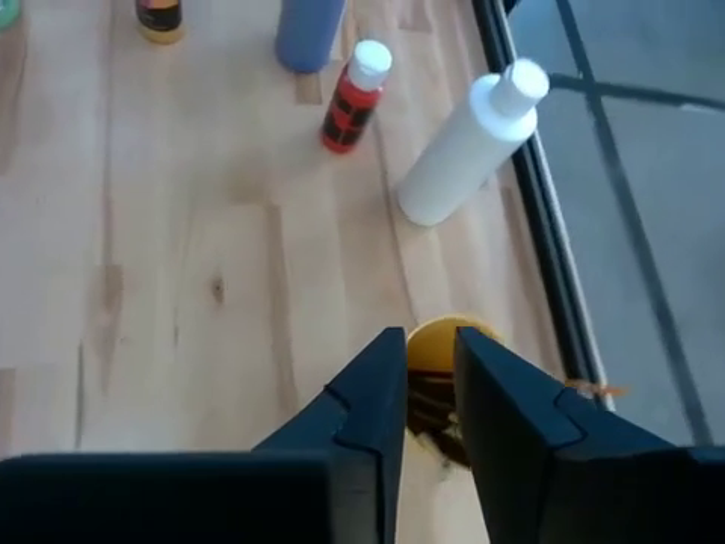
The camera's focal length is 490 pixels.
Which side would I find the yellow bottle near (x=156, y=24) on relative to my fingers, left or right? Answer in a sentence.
To center on the yellow bottle near (x=156, y=24), the arm must translate left.
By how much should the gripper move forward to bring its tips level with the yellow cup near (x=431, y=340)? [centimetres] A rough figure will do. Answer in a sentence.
Looking down the gripper's axis, the fingertips are behind the yellow cup near (x=431, y=340) by 17 cm.
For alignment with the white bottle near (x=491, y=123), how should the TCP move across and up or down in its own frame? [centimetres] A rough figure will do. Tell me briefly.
It's 5 cm to the right and 3 cm up.
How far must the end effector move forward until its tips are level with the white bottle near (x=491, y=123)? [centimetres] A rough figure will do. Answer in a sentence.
The fingertips would draw even with the white bottle near (x=491, y=123) after a forward move of 22 cm.
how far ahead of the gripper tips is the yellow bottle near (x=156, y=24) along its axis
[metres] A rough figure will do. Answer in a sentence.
Moving straight along its axis, the tool tip reaches the level of the yellow bottle near (x=156, y=24) after 0.32 m.
